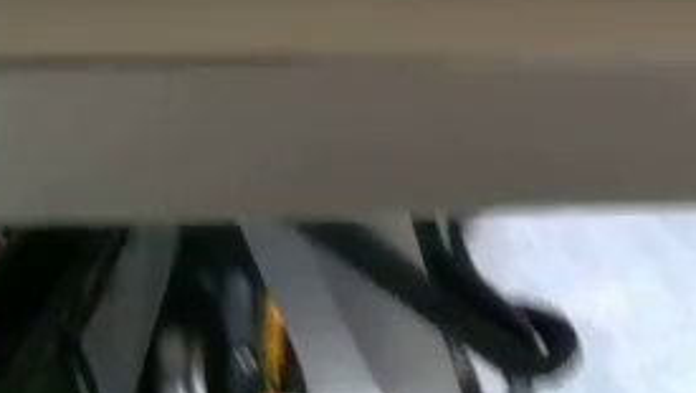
pixel <299, 270> depth ... 17.6 inches
pixel <535, 343> range from camera ... 19.4 inches
pixel <411, 282> depth from viewpoint ... 18.0 inches
